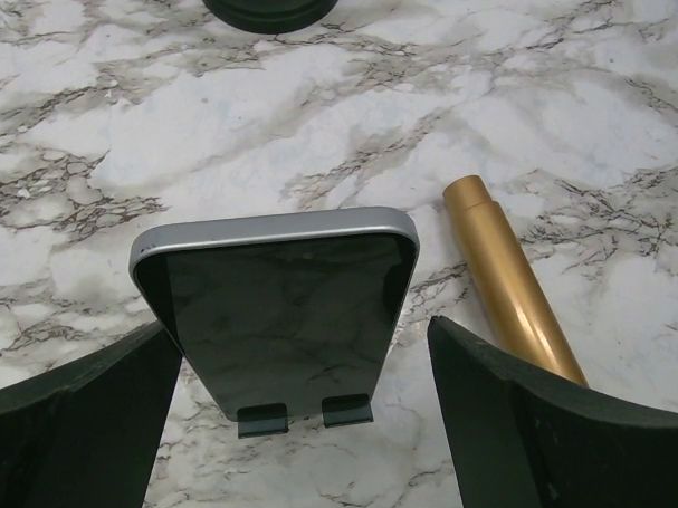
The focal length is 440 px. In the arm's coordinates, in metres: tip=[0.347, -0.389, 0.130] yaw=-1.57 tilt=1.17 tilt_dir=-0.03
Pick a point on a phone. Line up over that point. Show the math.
Phone: at (279, 306)
Going straight down, the gripper lands at: (304, 328)
Offset right in the picture ≈ -0.008 m
Offset up in the picture ≈ 0.002 m
Picture right, in the arm's axes = (cos(yaw), sin(yaw)) = (cos(-1.57), sin(-1.57)) = (0.001, -1.000)
Picture up, in the arm's axes = (-sin(yaw), cos(yaw)) = (1.000, 0.001)
Move = offset right × picture right + offset up × picture up = -0.008 × (0.001, -1.000) + 0.002 × (1.000, 0.001) = (0.002, 0.008) m
Goal = tip + move = (0.347, -0.389) + (0.002, 0.008) = (0.349, -0.381) m
Length of the move = √(0.002² + 0.008²) = 0.008 m
Lined up before the move (within 0.02 m)? 0.008 < 0.02, so yes
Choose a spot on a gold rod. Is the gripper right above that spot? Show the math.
Gold rod: at (527, 329)
Going straight down, the gripper lands at: (304, 328)
Offset right in the picture ≈ 0.120 m
Offset up in the picture ≈ 0.013 m
Picture right, in the arm's axes = (cos(yaw), sin(yaw)) = (cos(-1.57), sin(-1.57)) = (0.001, -1.000)
Picture up, in the arm's axes = (-sin(yaw), cos(yaw)) = (1.000, 0.001)
Move = offset right × picture right + offset up × picture up = 0.120 × (0.001, -1.000) + 0.013 × (1.000, 0.001) = (0.013, -0.120) m
Goal = tip + move = (0.347, -0.389) + (0.013, -0.120) = (0.360, -0.509) m
Length of the move = √(0.013² + (-0.120)²) = 0.121 m
Lined up (within 0.02 m)? 0.121 ≥ 0.02, so no
